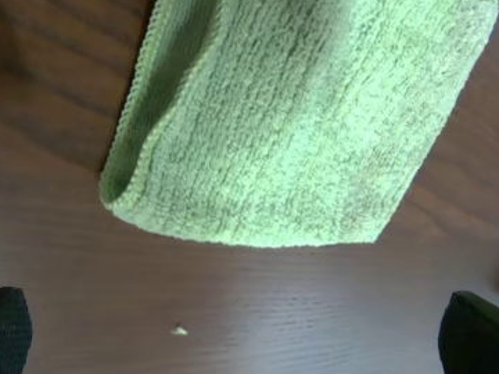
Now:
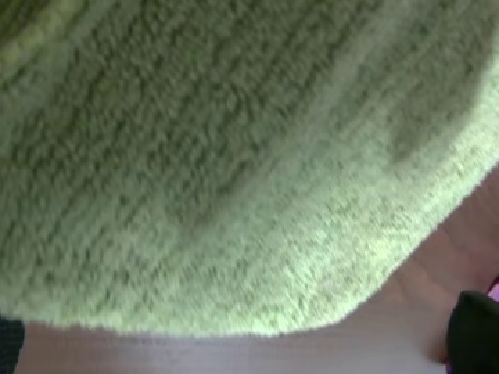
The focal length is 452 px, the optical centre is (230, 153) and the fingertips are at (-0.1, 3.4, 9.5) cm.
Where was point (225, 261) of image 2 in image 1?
[278, 198]
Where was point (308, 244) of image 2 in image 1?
[328, 184]
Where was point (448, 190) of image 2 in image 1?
[417, 134]
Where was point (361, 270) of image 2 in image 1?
[374, 199]
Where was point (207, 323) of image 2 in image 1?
[277, 237]
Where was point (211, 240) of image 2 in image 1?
[267, 187]
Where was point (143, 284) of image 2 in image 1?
[237, 215]
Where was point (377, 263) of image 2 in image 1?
[385, 193]
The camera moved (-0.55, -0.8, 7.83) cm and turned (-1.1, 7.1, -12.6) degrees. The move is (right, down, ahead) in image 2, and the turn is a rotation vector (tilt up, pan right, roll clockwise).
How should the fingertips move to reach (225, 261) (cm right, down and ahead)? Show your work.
Same point in image 1: (278, 198)
Lens distortion: small
Corrected for the turn = (278, 198) rotated by (1.1, -7.1, 12.6) degrees = (212, 192)
Shift in y = 192 − 261 = -69 px
Pixels from centre = 192 − 153 = 39 px
Depth = (focal length × move down − pixels from centre × move ahead) ÷ shift = (452 × (-0.8) − 39 × 7.83) ÷ (-69) = (-361.6 − 305.37) ÷ (-69) = -666.97 ÷ (-69) = 9.7 cm
Right of the camera = (x − centre x) × depth ÷ focal length = (225 − 230) × 9.7 ÷ 452 = -0.1 cm
Down from the camera = (y − centre y) × depth ÷ focal length = (261 − 153) × 9.7 ÷ 452 = 2.3 cm
Offset = (right, down, depth) − fingertips = (-0.1, 2.3, 9.7) − (-0.1, 3.4, 9.5) = (0.0, -1.1, 0.2) cm
Would the fingertips close on that exact spot? maybe
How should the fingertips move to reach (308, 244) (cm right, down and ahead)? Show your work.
Same point in image 1: (328, 184)
Lens distortion: small
Corrected for the turn = (328, 184) rotated by (1.1, -7.1, 12.6) degrees = (263, 189)
Shift in y = 189 − 244 = -55 px
Pixels from centre = 189 − 153 = 36 px
Depth = (focal length × move down − pixels from centre × move ahead) ÷ shift = (452 × (-0.8) − 36 × 7.83) ÷ (-55) = (-361.6 − 281.88) ÷ (-55) = -643.48 ÷ (-55) = 11.7 cm
Right of the camera = (x − centre x) × depth ÷ focal length = (308 − 230) × 11.7 ÷ 452 = 2.0 cm
Down from the camera = (y − centre y) × depth ÷ focal length = (244 − 153) × 11.7 ÷ 452 = 2.4 cm
Offset = (right, down, depth) − fingertips = (2.0, 2.4, 11.7) − (-0.1, 3.4, 9.5) = (2.1, -1.0, 2.2) cm
Would the fingertips close on that exact spot? no
